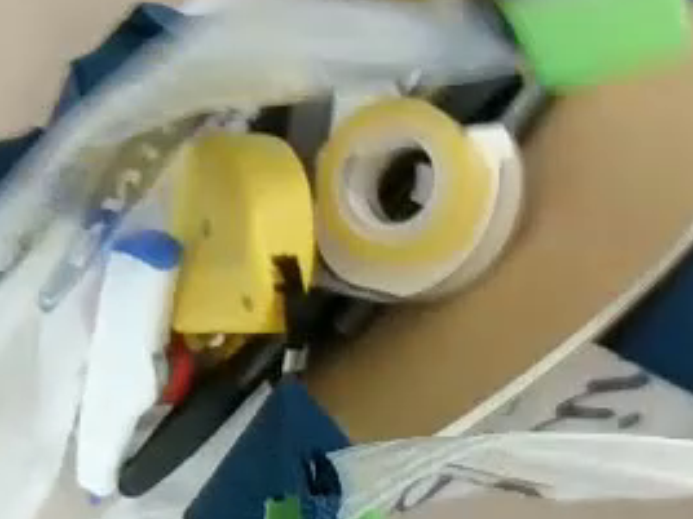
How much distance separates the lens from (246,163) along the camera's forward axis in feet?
0.882

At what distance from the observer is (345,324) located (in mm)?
313

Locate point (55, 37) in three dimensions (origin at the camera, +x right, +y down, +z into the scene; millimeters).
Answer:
(-109, -86, 337)

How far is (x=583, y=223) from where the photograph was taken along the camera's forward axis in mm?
272

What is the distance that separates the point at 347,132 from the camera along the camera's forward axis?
0.282 metres

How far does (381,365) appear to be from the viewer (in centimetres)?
29.7

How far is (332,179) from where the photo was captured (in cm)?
28.2

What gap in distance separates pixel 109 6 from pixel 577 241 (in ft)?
0.635

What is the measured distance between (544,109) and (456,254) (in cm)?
6.1

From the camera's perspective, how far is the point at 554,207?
0.281m

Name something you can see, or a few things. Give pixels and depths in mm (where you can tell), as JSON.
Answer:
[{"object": "yellow packet", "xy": [239, 225]}, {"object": "tape roll", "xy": [412, 197], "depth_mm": 285}]

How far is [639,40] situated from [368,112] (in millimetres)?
159

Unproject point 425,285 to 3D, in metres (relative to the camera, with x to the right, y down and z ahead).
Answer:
(0.024, 0.008, 0.282)

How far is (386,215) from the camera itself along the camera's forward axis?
0.286 m

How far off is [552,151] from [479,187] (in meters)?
0.034
